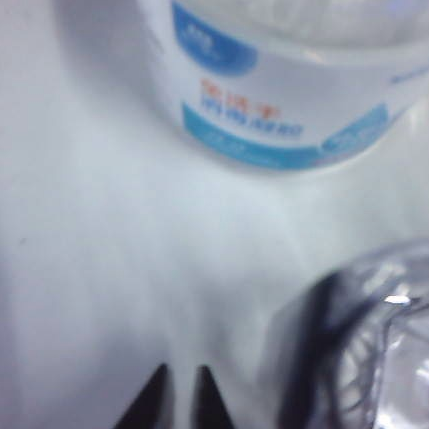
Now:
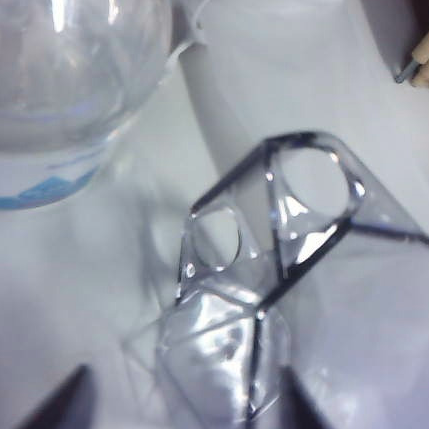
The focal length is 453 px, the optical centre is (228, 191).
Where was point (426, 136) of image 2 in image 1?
out of view
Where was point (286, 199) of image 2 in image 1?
out of view
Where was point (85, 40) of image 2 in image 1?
out of view
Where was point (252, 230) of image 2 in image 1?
out of view
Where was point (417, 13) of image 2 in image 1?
out of view
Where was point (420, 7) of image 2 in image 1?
out of view
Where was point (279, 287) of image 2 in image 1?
out of view
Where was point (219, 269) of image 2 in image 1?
out of view
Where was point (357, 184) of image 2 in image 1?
out of view
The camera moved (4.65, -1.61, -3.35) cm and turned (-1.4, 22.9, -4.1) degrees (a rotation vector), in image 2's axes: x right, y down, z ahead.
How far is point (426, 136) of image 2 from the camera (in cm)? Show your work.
Same point in image 1: out of view, so can't triangulate
Depth ~ 28.9 cm
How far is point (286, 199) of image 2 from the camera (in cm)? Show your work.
Same point in image 1: out of view, so can't triangulate
Depth ~ 23.0 cm
